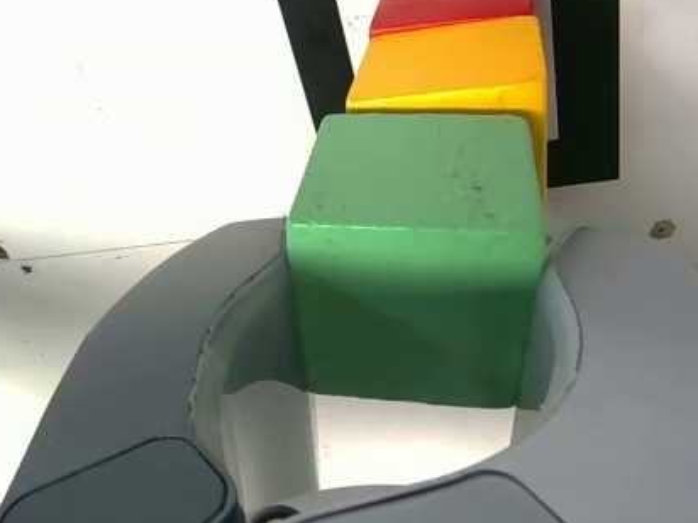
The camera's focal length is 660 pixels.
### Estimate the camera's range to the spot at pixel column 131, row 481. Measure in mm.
69 mm

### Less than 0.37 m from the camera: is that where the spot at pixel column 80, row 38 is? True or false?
true

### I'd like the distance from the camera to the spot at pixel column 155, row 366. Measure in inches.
3.3 in

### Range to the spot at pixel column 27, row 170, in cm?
26.3 cm

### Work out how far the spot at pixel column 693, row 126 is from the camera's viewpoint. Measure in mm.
213 mm

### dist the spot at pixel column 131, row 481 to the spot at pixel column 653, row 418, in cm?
5.5 cm

